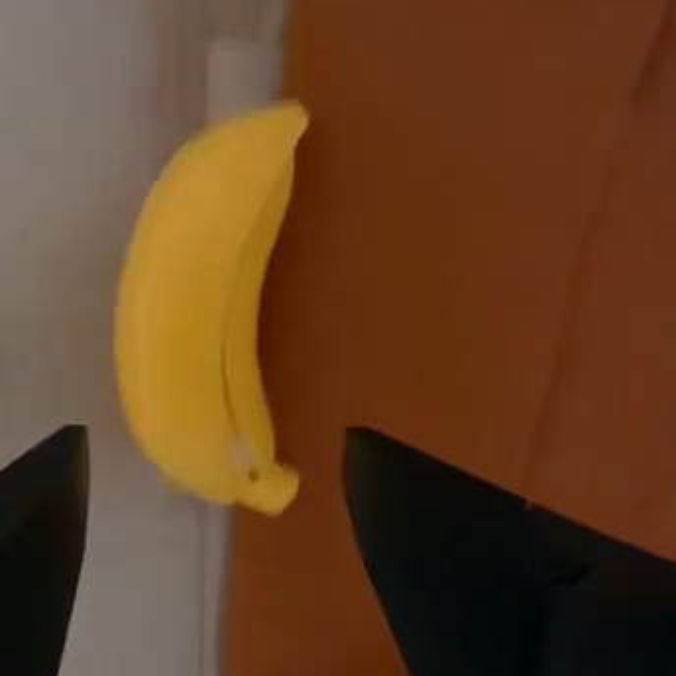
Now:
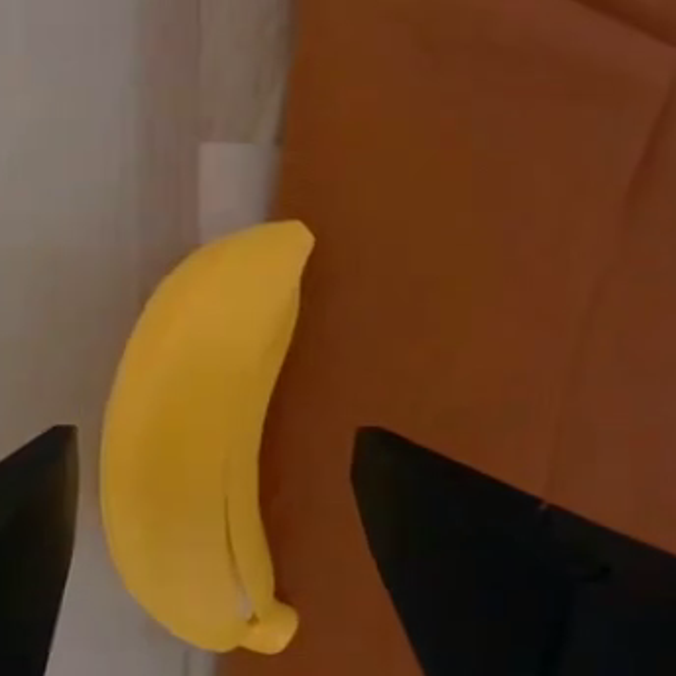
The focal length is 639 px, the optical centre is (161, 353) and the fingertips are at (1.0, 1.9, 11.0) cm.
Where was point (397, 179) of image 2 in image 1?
[394, 65]
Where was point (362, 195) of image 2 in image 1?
[359, 82]
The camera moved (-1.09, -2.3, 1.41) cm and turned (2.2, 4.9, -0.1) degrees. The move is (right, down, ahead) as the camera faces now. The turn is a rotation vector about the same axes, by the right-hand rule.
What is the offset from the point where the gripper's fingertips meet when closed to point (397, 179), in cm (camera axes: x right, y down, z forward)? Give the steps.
Match in image 1: (394, 65)
Lens distortion: small
Without the rotation = (394, 65) rotated by (-2.2, -4.9, 0.1) degrees = (331, 102)
Shift in y = 102 - 179 = -77 px
Pixels from centre = 102 - 353 = -251 px
Depth = (focal length × move down - pixels from centre × move ahead) / shift = (639 × (-2.3) - (-251) × 1.41) / (-77) = (-1469.7 - (-353.91)) / (-77) = -1115.79 / (-77) = 14.5 cm
Right of the camera = (x - centre x) × depth / focal length = (397 - 161) × 14.5 / 639 = 5.4 cm
Down from the camera = (y - centre y) × depth / focal length = (179 - 353) × 14.5 / 639 = -3.9 cm
Offset = (right, down, depth) - fingertips = (5.4, -3.9, 14.5) - (1.0, 1.9, 11.0) = (4.4, -5.8, 3.5) cm
If I closed now, would that point be between the fingertips? no
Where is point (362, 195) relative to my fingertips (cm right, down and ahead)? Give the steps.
Match in image 1: (359, 82)
Lens distortion: small
Without the rotation = (359, 82) rotated by (-2.2, -4.9, 0.1) degrees = (298, 116)
Shift in y = 116 - 195 = -79 px
Pixels from centre = 116 - 353 = -237 px
Depth = (focal length × move down - pixels from centre × move ahead) / shift = (639 × (-2.3) - (-237) × 1.41) / (-79) = (-1469.7 - (-334.17)) / (-79) = -1135.53 / (-79) = 14.4 cm
Right of the camera = (x - centre x) × depth / focal length = (362 - 161) × 14.4 / 639 = 4.5 cm
Down from the camera = (y - centre y) × depth / focal length = (195 - 353) × 14.4 / 639 = -3.6 cm
Offset = (right, down, depth) - fingertips = (4.5, -3.6, 14.4) - (1.0, 1.9, 11.0) = (3.5, -5.5, 3.4) cm
If I closed now, would that point be between the fingertips? no
